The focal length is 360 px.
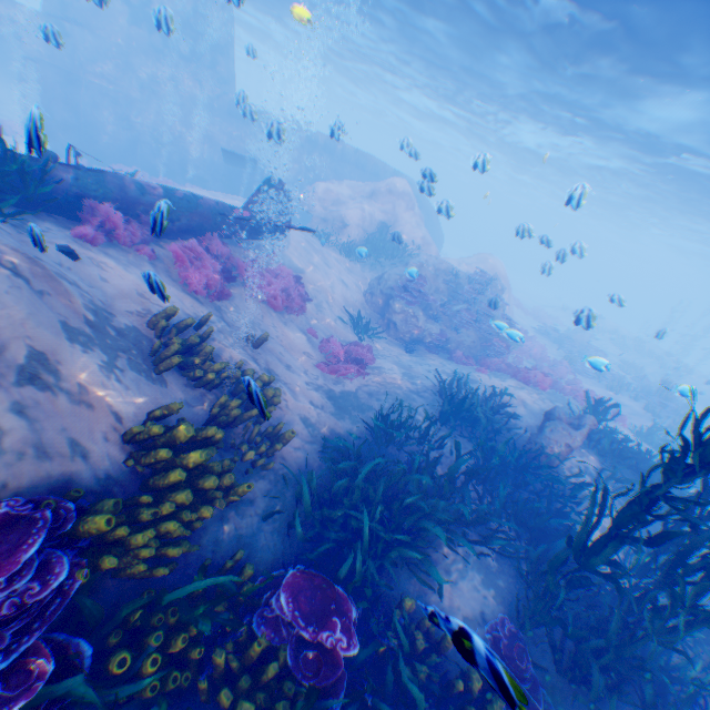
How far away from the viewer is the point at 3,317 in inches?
145

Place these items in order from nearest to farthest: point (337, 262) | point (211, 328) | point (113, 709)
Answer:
point (113, 709) < point (211, 328) < point (337, 262)

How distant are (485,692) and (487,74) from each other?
2648cm

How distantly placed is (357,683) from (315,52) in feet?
138

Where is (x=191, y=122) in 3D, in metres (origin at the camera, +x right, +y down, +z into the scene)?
(-10.06, -14.29, 21.83)

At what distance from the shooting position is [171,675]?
348 cm

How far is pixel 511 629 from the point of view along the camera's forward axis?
18.9 ft

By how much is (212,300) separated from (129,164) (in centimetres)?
1955

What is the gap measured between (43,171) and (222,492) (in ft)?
19.6

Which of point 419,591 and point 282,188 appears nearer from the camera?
point 419,591

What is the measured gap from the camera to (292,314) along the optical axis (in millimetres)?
11828

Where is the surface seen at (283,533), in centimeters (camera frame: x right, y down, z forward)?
(-117, 291, 580)

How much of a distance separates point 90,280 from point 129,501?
3785mm

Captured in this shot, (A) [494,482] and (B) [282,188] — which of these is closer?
(A) [494,482]

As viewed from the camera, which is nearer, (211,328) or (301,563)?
(301,563)

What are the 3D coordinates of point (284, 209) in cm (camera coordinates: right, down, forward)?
(-233, -482, 1172)

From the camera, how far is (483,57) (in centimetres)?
1845

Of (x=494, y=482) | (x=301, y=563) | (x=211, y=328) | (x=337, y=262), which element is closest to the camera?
(x=301, y=563)

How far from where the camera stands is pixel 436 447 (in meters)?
8.57

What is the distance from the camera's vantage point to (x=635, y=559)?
4.52m

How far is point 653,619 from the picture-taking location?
459cm

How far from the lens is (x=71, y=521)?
3330 mm

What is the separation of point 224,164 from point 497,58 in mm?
16676
